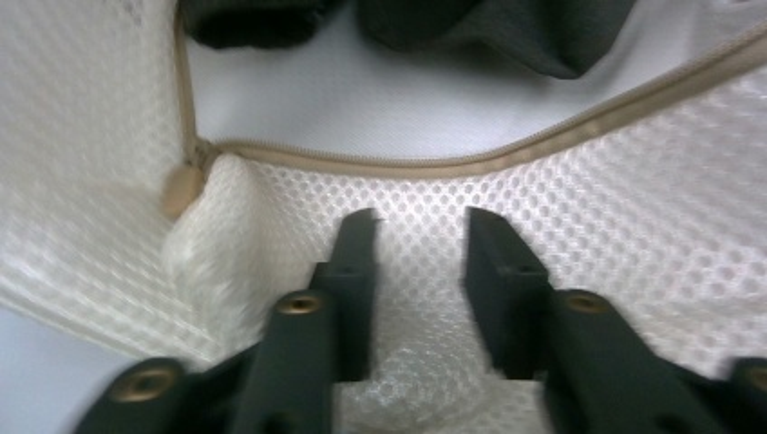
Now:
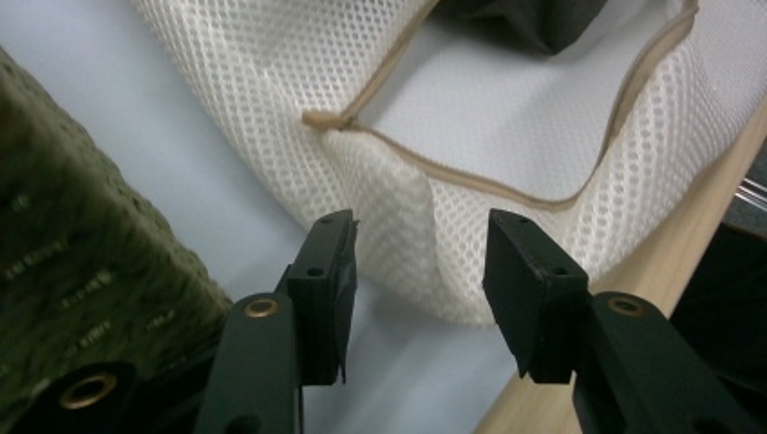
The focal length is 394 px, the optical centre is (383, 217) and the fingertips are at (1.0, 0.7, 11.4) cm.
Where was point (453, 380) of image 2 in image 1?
out of view
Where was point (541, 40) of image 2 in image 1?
[554, 56]
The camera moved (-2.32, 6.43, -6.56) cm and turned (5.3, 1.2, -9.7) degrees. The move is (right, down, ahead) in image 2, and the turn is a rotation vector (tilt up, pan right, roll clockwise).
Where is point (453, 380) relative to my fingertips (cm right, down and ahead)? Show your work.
In image 1: out of view, so can't triangulate
Depth by eye ≈ 12.5 cm
Right of the camera = (x - centre x) × depth / focal length = (453 - 383) × 12.5 / 394 = 2.2 cm
Down from the camera = (y - centre y) × depth / focal length = (380 - 217) × 12.5 / 394 = 5.2 cm
From the fingertips = (right, down, depth) - fingertips = (2.2, 5.2, 12.5) - (1.0, 0.7, 11.4) = (1.2, 4.5, 1.1) cm
Between the fingers? no
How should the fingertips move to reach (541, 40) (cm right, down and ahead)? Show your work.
In image 1: (554, 56)
Lens distortion: small
Corrected for the turn = (554, 56) rotated by (-5.3, -1.2, 9.7) degrees = (560, 127)
Parallax in y = 127 - 40 = 87 px
Pixels from centre = 127 - 217 = -90 px
Depth = (focal length × move down - pixels from centre × move ahead) / parallax = (394 × 6.43 - (-90) × (-6.56)) / 87 = (2533.42 - 590.4) / 87 = 1943.02 / 87 = 22.3 cm
Right of the camera = (x - centre x) × depth / focal length = (541 - 383) × 22.3 / 394 = 8.9 cm
Down from the camera = (y - centre y) × depth / focal length = (40 - 217) × 22.3 / 394 = -10.0 cm
From the fingertips = (right, down, depth) - fingertips = (8.9, -10.0, 22.3) - (1.0, 0.7, 11.4) = (7.9, -10.7, 10.9) cm
Between the fingers? no
